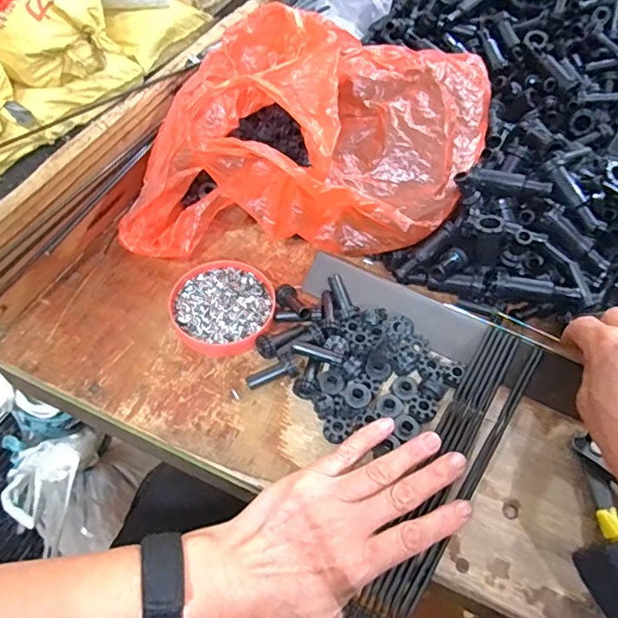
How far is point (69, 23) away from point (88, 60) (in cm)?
12.1

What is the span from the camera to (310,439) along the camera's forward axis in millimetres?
375

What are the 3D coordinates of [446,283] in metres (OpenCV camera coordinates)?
(0.113, -0.021, 0.436)

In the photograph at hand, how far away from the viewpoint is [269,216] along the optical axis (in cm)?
43.5

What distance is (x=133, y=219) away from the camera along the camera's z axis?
0.43m

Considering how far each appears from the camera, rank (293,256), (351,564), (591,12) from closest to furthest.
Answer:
(351,564)
(293,256)
(591,12)

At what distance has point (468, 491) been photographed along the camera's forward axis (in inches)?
13.80

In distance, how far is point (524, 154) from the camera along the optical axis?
1.521 feet

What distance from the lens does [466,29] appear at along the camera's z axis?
1.985 ft

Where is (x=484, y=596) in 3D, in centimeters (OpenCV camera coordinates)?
(10.6, 17.3, 32.2)

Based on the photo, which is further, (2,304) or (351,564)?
(2,304)

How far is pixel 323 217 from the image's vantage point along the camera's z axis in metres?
0.44

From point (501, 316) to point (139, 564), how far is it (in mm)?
307

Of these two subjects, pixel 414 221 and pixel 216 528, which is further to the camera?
pixel 414 221

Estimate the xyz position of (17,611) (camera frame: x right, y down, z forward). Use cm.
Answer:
(-15.0, 15.5, 27.7)

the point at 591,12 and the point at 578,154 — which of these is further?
the point at 591,12

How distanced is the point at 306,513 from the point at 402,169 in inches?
11.12

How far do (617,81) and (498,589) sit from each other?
1.671 feet

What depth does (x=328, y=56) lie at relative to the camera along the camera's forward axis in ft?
1.37

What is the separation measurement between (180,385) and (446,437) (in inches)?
7.65

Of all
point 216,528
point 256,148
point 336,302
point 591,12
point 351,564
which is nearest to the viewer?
point 351,564

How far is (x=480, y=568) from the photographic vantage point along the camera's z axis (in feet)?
1.08

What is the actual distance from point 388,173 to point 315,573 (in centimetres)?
30.9
